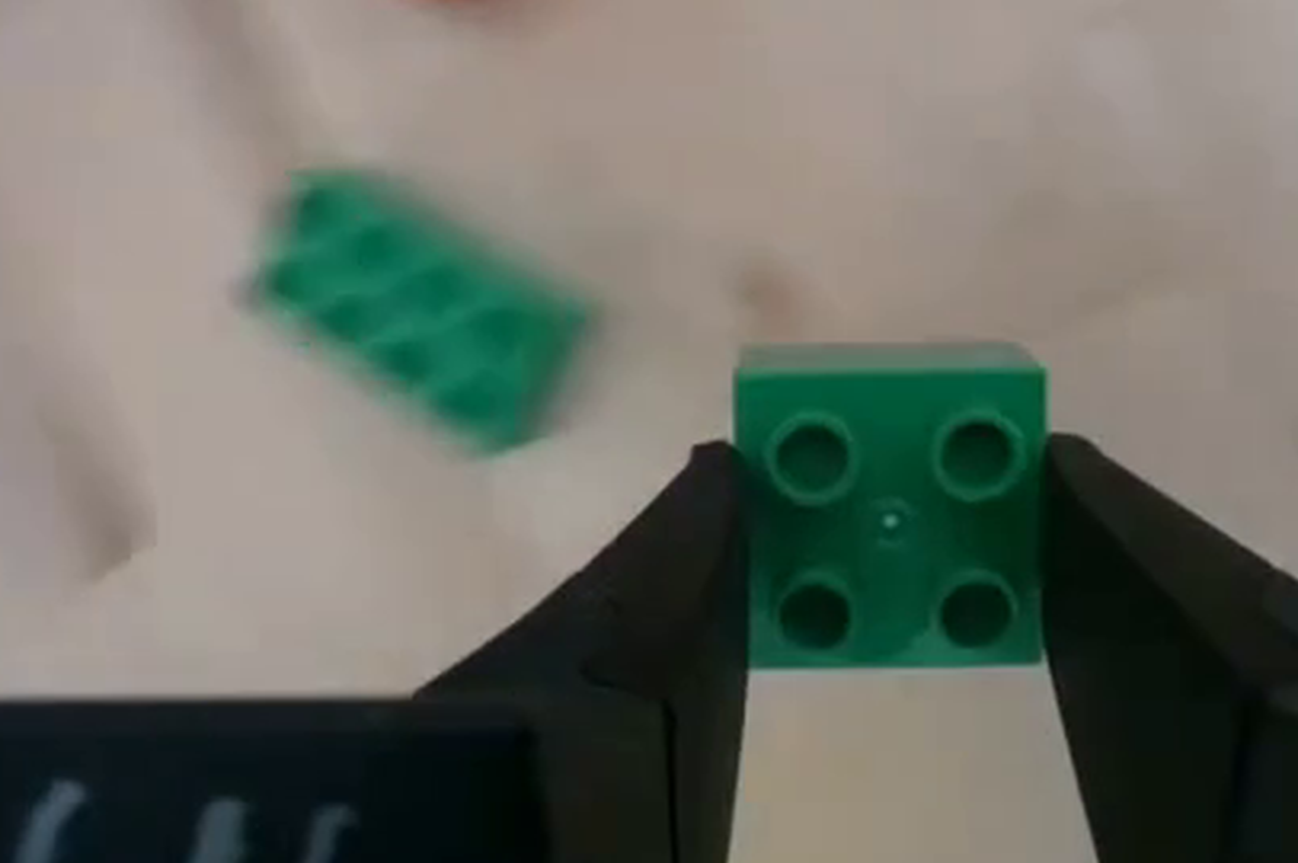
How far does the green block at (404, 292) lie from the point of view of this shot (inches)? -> roughly 7.8 inches
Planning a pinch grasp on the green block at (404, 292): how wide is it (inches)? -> roughly 1.3 inches
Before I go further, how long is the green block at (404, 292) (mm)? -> roughly 66 millimetres
